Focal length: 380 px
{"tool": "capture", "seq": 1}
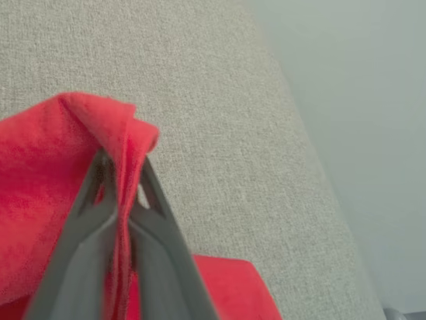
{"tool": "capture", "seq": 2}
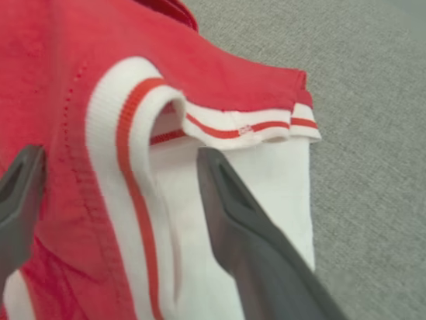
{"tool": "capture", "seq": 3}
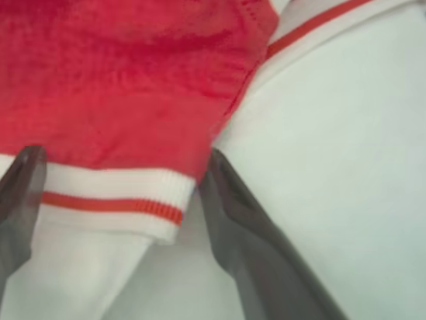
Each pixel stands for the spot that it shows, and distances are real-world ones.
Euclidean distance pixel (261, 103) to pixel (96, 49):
4.8cm
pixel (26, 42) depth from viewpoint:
9.8cm
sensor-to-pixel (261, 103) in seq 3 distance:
11.2cm
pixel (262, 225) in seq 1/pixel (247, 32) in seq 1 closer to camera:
pixel (262, 225) in seq 1
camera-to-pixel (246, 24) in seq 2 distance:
22.6cm
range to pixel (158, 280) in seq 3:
10.0cm
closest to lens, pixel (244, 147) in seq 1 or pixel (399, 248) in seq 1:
pixel (244, 147) in seq 1
